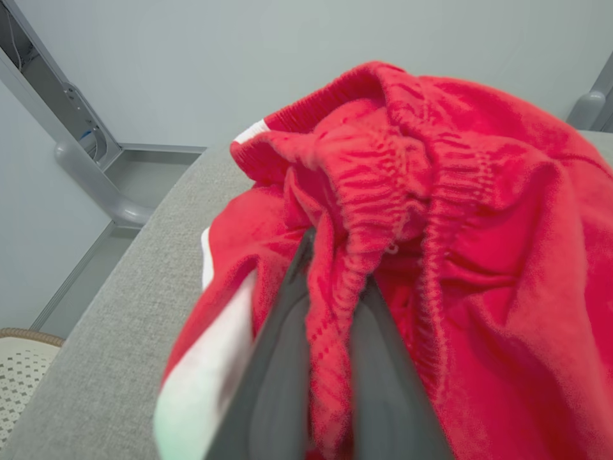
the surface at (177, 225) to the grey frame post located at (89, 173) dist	45.0 cm
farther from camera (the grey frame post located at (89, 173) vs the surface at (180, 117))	the surface at (180, 117)
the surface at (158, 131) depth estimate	74.1 cm
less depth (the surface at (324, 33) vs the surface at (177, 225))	the surface at (177, 225)
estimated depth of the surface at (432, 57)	46.0 cm
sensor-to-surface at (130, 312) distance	18.7 cm
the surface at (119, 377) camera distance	16.2 cm
